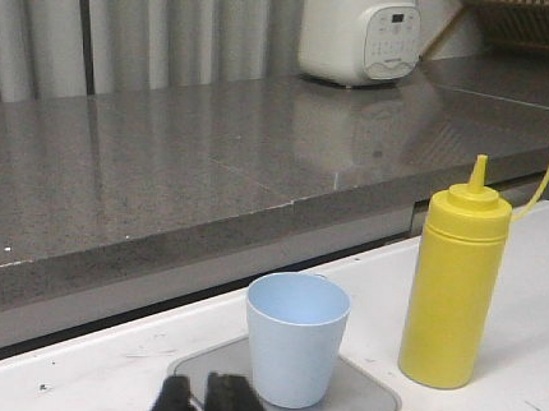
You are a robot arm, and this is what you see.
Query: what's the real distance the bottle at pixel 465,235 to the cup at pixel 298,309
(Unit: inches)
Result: 5.7 in
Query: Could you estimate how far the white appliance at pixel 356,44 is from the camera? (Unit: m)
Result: 1.199 m
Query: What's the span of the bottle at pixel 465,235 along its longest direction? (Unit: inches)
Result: 8.0 in
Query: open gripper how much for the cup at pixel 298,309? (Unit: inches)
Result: 2.6 in
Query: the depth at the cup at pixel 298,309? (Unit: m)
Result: 0.487 m
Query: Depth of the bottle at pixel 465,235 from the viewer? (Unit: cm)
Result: 49.6 cm
